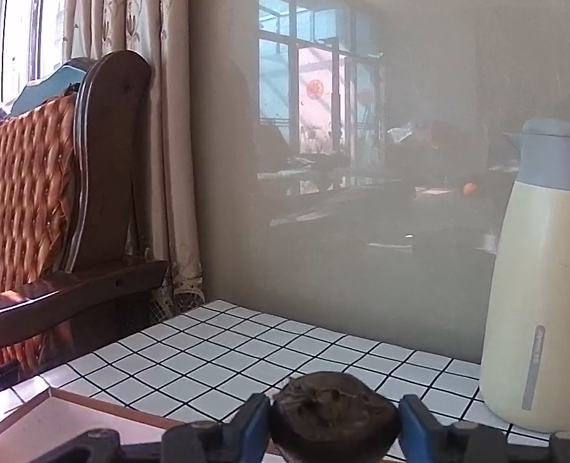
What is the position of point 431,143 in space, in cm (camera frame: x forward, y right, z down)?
(51.9, 16.5, -10.4)

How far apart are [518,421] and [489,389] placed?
0.142 ft

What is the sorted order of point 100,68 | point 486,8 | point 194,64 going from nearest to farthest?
point 486,8 → point 100,68 → point 194,64

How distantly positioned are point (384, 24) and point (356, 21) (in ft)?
0.13

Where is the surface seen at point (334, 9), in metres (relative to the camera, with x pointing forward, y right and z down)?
(0.569, 0.058, -0.292)

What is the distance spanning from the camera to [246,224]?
0.71m

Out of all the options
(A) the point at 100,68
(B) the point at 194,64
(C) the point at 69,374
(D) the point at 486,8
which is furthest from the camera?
(B) the point at 194,64

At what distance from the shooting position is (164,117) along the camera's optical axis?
719mm

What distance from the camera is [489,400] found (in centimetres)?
38.8

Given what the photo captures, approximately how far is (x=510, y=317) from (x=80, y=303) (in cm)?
52.5

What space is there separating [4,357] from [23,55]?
1.13m

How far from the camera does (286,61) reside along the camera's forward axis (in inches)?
24.65

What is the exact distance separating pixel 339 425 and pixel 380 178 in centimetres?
47.7

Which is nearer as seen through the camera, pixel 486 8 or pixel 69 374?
pixel 486 8

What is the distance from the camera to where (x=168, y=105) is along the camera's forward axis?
0.71 meters

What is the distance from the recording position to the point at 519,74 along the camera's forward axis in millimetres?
444

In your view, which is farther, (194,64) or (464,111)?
(194,64)

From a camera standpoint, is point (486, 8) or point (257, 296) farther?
point (257, 296)

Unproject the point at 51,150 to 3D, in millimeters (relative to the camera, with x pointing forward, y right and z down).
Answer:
(700, -382, -140)

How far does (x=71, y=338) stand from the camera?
621mm

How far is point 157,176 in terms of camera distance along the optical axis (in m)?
0.74

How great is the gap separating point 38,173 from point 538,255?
73.6cm

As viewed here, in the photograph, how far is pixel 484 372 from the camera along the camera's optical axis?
1.311ft
